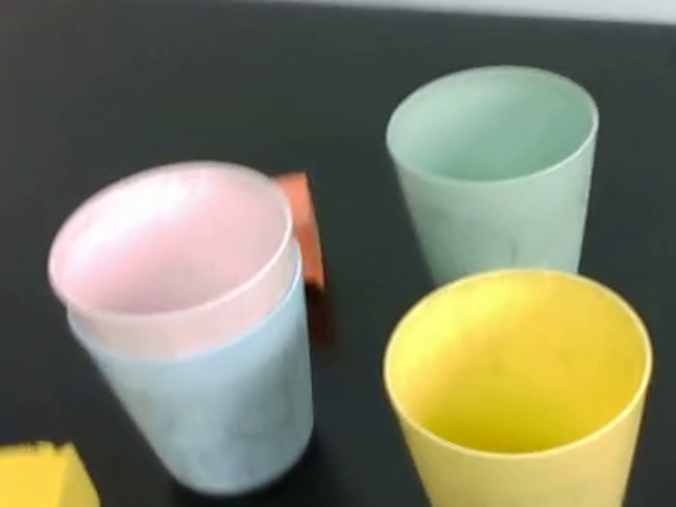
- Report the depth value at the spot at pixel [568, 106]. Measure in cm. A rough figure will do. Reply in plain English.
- The spot at pixel [568, 106] is at a depth of 43 cm.
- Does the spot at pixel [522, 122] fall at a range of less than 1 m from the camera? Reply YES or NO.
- YES
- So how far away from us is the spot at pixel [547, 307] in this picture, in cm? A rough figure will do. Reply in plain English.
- The camera sees the spot at pixel [547, 307] at a depth of 36 cm.
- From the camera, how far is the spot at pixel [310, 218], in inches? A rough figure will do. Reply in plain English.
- The spot at pixel [310, 218] appears at a camera distance of 19 in.
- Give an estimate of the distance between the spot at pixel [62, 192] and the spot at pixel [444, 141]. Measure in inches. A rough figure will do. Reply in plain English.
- Going straight from the spot at pixel [62, 192] to the spot at pixel [444, 141] covers 8 in.
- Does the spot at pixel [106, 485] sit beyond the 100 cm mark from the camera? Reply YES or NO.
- NO
